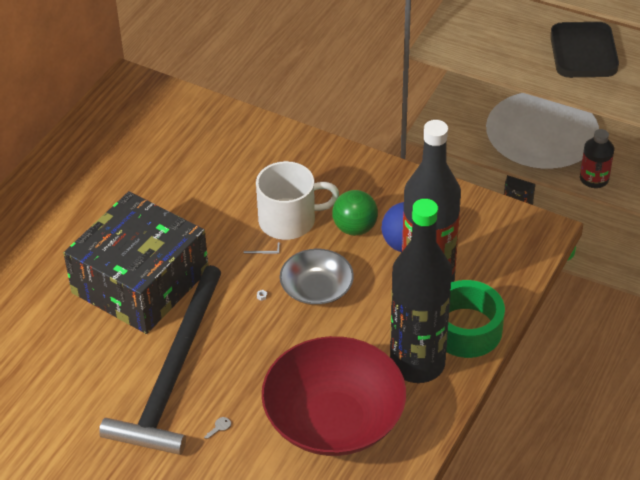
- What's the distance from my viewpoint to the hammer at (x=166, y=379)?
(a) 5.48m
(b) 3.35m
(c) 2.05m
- (c) 2.05m
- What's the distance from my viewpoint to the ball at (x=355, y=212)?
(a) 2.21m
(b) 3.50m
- (a) 2.21m
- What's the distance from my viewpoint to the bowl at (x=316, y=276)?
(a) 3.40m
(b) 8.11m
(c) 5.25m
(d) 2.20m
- (d) 2.20m
